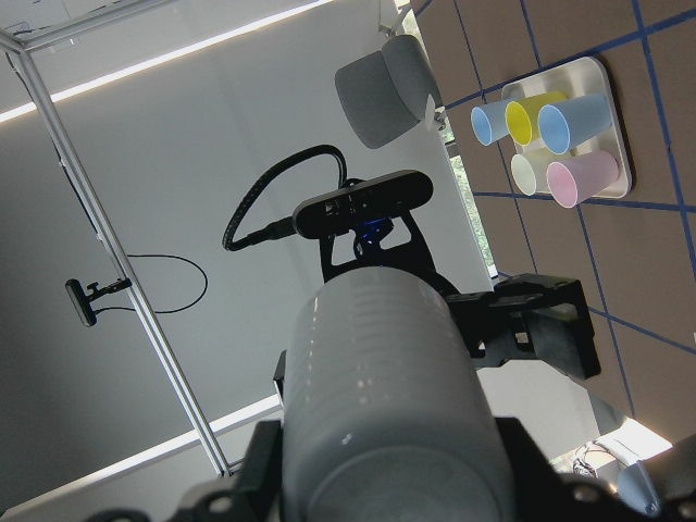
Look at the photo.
### In a left-to-right scan of the image, is the IKEA cup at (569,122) met after or before the midpoint?
A) after B) before
A)

### To push the IKEA cup off the farther of the photo's left and right edges, which side of it do I poke, left or right?
A) left B) right
B)

